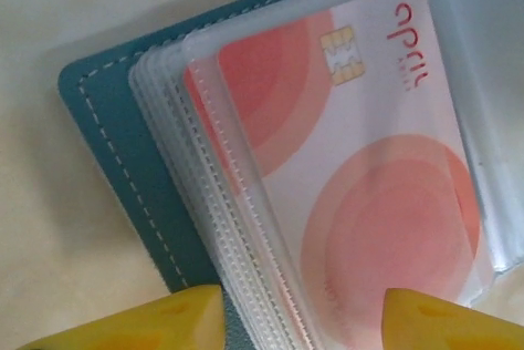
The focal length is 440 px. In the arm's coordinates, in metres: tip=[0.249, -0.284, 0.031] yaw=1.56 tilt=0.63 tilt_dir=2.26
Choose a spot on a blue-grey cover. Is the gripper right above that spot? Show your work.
Blue-grey cover: pixel (109, 135)
Going straight down, the gripper lands at: (297, 304)
Offset right in the image ≈ -0.037 m
Offset up in the image ≈ 0.038 m
Image right, in the arm's axes = (cos(yaw), sin(yaw)) = (cos(1.56), sin(1.56)) = (0.011, 1.000)
Image up, in the arm's axes = (-sin(yaw), cos(yaw)) = (-1.000, 0.011)
Move = offset right × image right + offset up × image up = -0.037 × (0.011, 1.000) + 0.038 × (-1.000, 0.011) = (-0.038, -0.037) m
New position = tip + move = (0.249, -0.284) + (-0.038, -0.037) = (0.211, -0.321) m
Distance to move = √((-0.038)² + (-0.037)²) = 0.053 m
Lined up (within 0.02 m)? 0.053 ≥ 0.02, so no
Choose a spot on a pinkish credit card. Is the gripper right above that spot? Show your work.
Pinkish credit card: pixel (363, 181)
Going straight down, the gripper lands at: (297, 304)
Offset right in the image ≈ 0.016 m
Offset up in the image ≈ 0.026 m
Image right, in the arm's axes = (cos(yaw), sin(yaw)) = (cos(1.56), sin(1.56)) = (0.011, 1.000)
Image up, in the arm's axes = (-sin(yaw), cos(yaw)) = (-1.000, 0.011)
Move = offset right × image right + offset up × image up = 0.016 × (0.011, 1.000) + 0.026 × (-1.000, 0.011) = (-0.026, 0.016) m
New position = tip + move = (0.249, -0.284) + (-0.026, 0.016) = (0.223, -0.268) m
Distance to move = √((-0.026)² + 0.016²) = 0.031 m
Lined up (within 0.02 m)? 0.031 ≥ 0.02, so no
